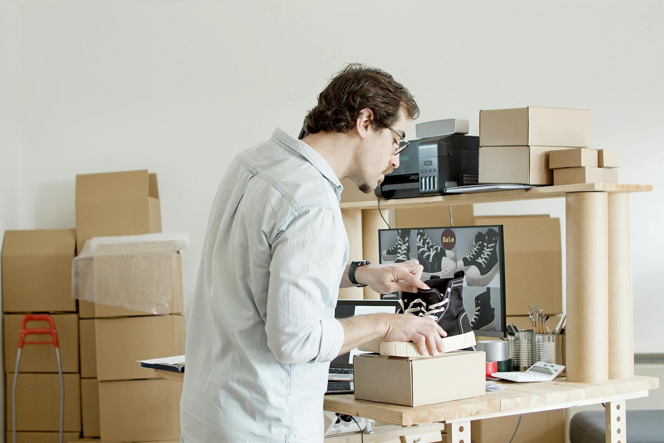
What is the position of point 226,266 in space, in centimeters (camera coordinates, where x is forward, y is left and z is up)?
(118, 21, -9)

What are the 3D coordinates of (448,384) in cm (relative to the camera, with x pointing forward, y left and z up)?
(147, -28, -39)

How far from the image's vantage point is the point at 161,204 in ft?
11.9

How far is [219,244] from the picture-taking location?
120cm

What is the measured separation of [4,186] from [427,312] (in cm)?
294

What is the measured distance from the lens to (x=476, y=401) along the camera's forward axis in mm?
1470

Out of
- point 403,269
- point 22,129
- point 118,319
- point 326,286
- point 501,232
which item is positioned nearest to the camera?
point 326,286

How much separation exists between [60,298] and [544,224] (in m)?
2.56

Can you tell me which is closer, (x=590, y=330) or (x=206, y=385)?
(x=206, y=385)

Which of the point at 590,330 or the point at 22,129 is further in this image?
the point at 22,129

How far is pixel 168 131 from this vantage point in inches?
144

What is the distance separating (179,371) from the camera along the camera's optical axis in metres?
1.88

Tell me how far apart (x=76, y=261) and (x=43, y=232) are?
327 millimetres

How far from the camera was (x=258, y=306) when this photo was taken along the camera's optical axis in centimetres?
113

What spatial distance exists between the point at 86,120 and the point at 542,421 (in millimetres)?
3056

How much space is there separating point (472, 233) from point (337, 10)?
2180 mm

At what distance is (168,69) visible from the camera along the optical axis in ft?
12.1

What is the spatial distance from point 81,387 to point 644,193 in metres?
3.26

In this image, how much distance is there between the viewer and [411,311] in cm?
157

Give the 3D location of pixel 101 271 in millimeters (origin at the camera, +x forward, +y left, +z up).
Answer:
(3123, 1177, -256)

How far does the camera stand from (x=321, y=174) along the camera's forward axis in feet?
3.91

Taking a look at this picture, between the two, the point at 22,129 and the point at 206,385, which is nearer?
the point at 206,385

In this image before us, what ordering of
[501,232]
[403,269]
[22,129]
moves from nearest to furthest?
[403,269] → [501,232] → [22,129]
